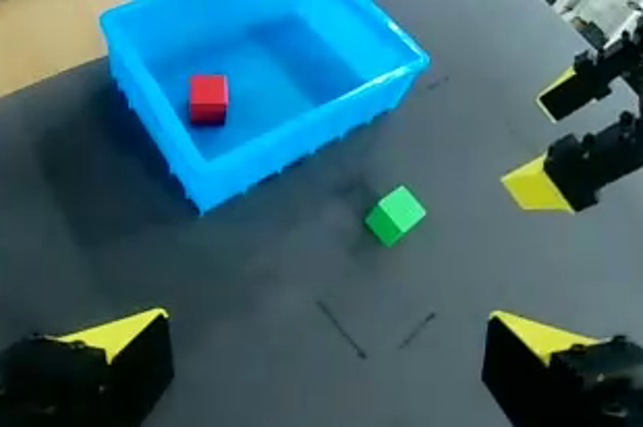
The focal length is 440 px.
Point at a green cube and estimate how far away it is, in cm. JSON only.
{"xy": [397, 212], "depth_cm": 32.0}
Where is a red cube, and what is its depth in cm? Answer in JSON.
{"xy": [208, 102], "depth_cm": 32.3}
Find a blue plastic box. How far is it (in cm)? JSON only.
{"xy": [314, 61], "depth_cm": 42.2}
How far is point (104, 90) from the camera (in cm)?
34.3
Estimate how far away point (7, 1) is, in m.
1.244
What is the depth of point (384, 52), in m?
0.392
